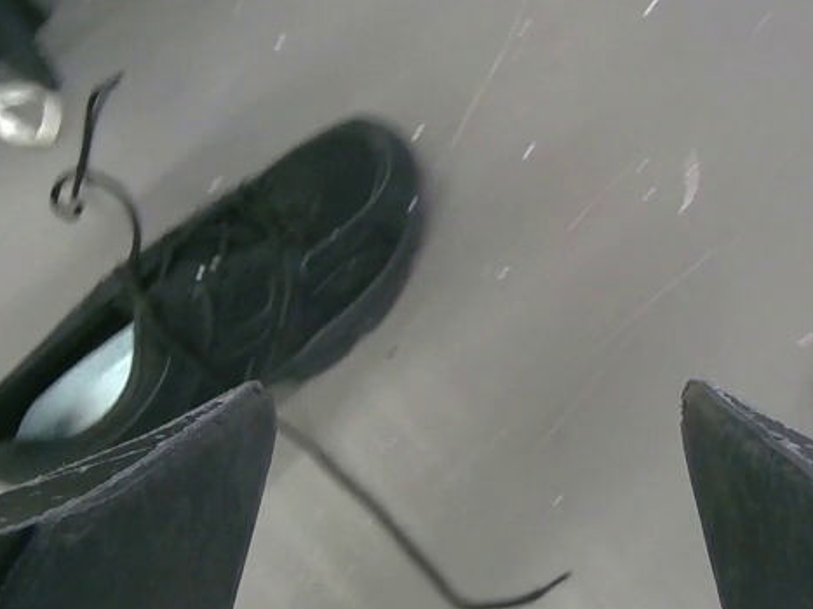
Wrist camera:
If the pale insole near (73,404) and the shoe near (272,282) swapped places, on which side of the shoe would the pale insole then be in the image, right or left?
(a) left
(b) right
b

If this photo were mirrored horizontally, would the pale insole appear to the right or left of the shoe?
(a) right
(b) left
a

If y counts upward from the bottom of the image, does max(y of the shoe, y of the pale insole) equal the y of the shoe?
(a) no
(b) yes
b

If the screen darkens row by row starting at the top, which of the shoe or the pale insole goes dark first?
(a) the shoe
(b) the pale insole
a

